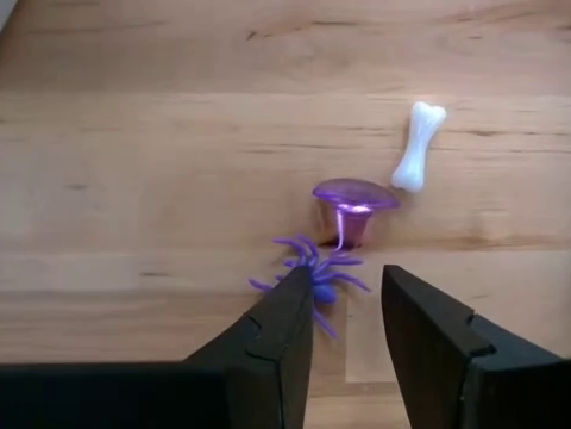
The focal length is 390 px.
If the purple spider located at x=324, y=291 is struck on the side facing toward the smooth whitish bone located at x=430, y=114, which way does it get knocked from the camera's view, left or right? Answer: Left
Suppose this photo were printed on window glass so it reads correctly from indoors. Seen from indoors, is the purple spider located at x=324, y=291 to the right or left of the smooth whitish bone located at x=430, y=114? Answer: Left
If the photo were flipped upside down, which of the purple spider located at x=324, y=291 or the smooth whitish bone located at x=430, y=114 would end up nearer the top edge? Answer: The purple spider
